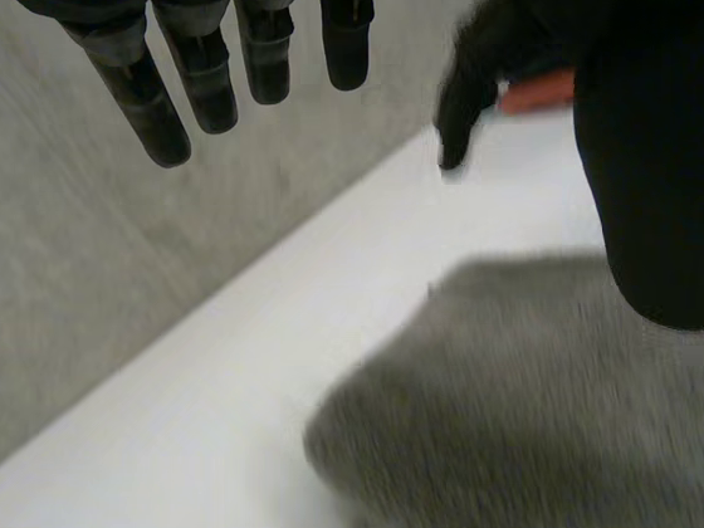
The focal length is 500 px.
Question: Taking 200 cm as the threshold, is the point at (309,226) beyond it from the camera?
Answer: no

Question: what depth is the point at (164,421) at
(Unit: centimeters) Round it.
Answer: 44 cm

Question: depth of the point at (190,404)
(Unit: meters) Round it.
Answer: 0.44 m

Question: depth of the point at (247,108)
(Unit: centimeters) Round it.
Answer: 70 cm

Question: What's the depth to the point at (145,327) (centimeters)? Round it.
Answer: 65 cm

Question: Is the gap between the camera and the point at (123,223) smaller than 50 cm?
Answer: no

